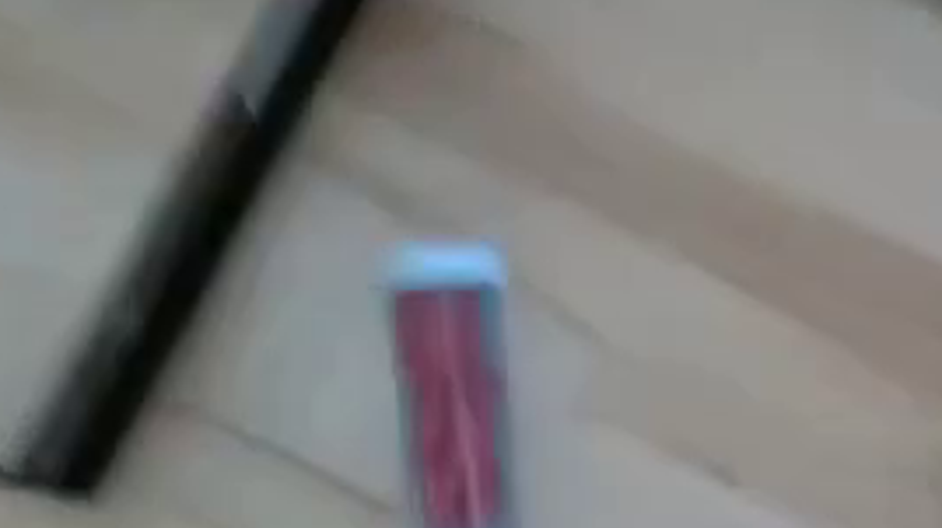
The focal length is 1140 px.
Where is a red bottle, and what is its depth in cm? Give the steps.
Pixel: (446, 442)
Edge pixels: (402, 401), (507, 397)
Size in the image = sqrt((507 - 402)^2 + (401 - 397)^2) = 105 px
Actual size ≈ 2.3 cm
Distance = focal length * actual size / size in the image = 1140 * 2.3 / 105 = 25.0 cm
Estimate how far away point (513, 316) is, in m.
0.25
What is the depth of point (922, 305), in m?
0.27
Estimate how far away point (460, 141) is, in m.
0.26
